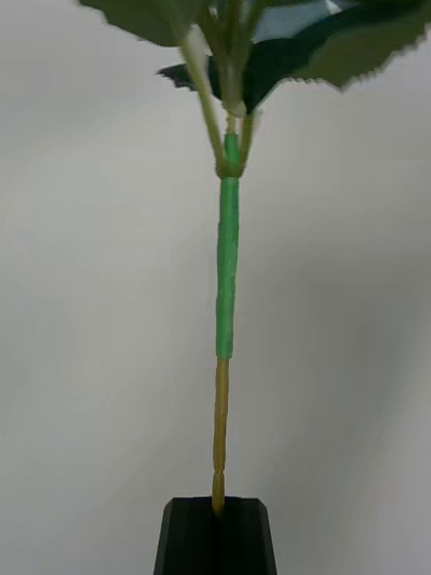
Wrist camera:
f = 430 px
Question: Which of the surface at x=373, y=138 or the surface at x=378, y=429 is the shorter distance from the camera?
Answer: surface at x=378, y=429

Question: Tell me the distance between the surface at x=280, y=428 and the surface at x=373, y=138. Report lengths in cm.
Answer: 30.4

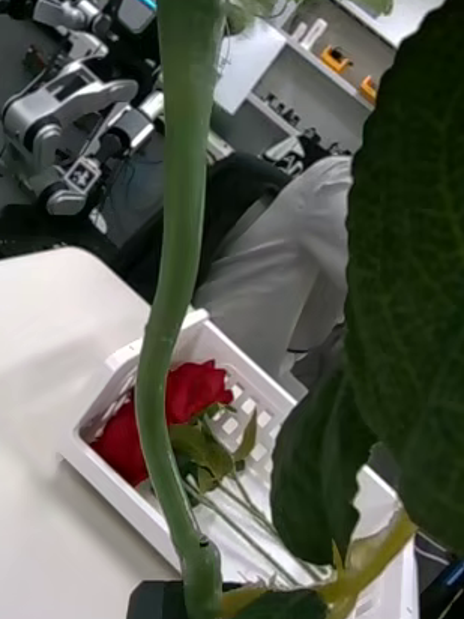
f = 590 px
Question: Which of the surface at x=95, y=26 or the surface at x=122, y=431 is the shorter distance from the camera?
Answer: surface at x=122, y=431

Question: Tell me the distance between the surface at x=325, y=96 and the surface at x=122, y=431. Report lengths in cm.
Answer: 550.7

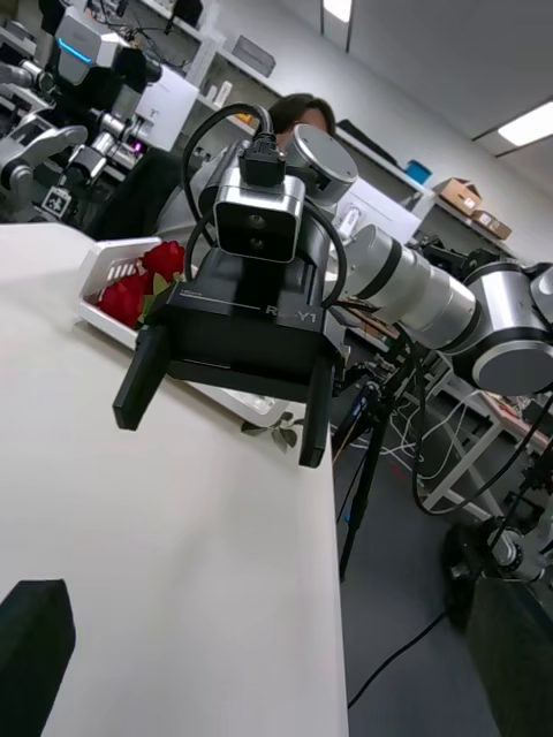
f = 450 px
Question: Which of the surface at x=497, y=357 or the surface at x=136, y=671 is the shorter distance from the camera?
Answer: surface at x=136, y=671

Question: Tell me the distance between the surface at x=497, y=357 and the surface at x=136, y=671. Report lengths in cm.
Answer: 42.4

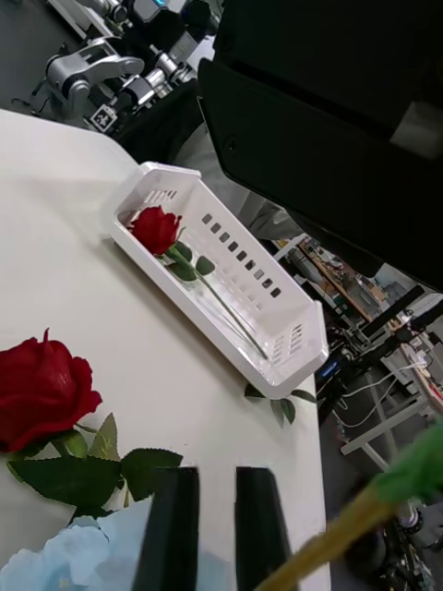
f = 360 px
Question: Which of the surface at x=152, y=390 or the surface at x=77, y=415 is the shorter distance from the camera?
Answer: surface at x=77, y=415

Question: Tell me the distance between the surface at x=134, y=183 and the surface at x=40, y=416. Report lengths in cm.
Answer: 34.6

